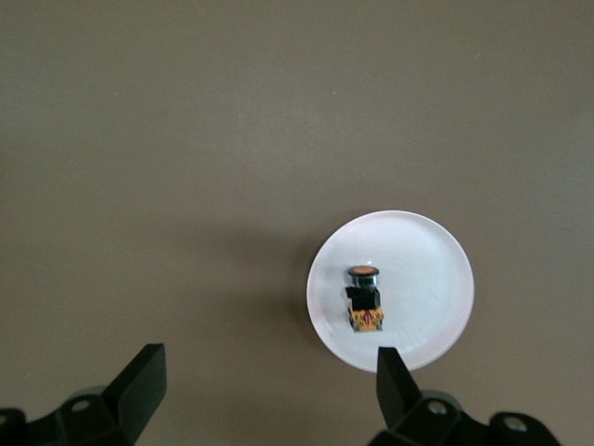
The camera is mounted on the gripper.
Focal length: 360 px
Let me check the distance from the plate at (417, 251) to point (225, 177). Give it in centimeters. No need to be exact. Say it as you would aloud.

twenty-three centimetres

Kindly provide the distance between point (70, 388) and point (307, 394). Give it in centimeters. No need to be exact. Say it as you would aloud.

twenty-nine centimetres

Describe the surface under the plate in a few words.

A plain, smooth, brownish-grey surface

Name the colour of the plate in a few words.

White

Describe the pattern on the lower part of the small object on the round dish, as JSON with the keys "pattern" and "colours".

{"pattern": "irregular dark markings on a lighter background", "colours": ["orange", "black"]}

